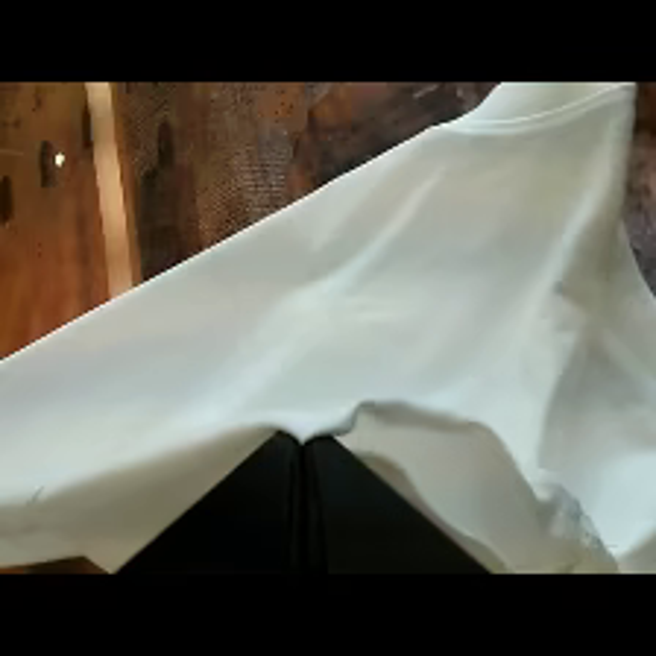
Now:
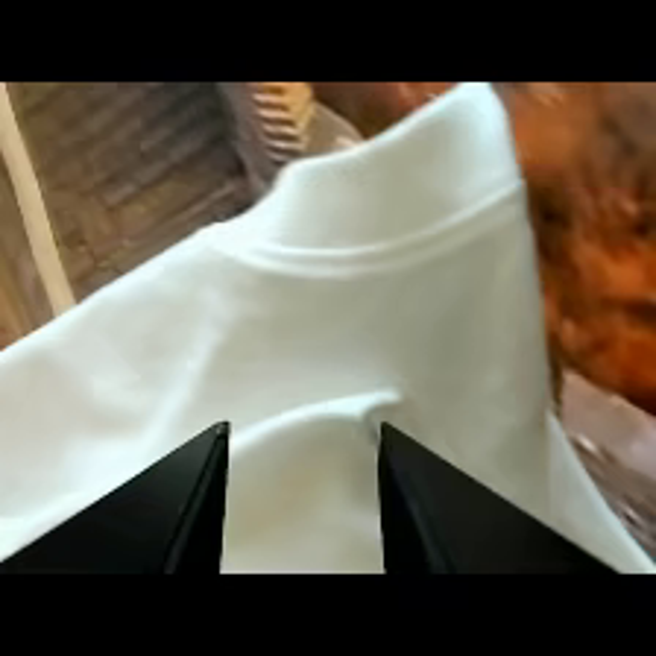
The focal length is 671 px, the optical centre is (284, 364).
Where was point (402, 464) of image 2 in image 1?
on the gripper
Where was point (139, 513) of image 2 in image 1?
on the gripper
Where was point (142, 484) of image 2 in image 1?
on the gripper
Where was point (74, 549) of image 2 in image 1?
on the gripper
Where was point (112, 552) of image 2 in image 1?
on the gripper
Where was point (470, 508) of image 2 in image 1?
on the gripper
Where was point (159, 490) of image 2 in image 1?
on the gripper
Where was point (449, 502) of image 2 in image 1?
on the gripper
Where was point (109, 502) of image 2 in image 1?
on the gripper
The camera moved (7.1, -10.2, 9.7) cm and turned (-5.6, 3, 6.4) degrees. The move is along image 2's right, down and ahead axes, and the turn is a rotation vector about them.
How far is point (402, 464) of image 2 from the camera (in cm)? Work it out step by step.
In image 1: it moves with the camera, so can't triangulate
Estimated depth ≈ 14.1 cm
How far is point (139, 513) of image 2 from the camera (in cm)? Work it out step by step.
In image 1: it moves with the camera, so can't triangulate
Estimated depth ≈ 11.5 cm
